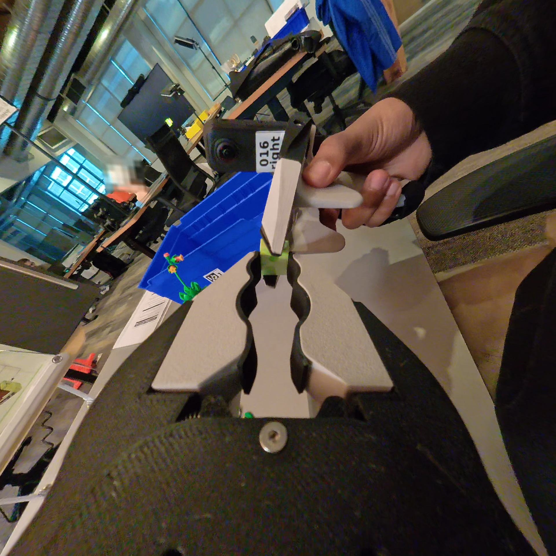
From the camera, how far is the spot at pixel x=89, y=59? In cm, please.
473.8 cm or so.

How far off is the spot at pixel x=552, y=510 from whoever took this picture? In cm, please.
About 11.1 cm.

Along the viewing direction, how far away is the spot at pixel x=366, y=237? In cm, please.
Close to 31.4 cm.

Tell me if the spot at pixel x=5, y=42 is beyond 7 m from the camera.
nope

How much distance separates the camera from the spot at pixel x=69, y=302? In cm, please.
Approximately 41.5 cm.

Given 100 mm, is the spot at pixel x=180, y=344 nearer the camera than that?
yep

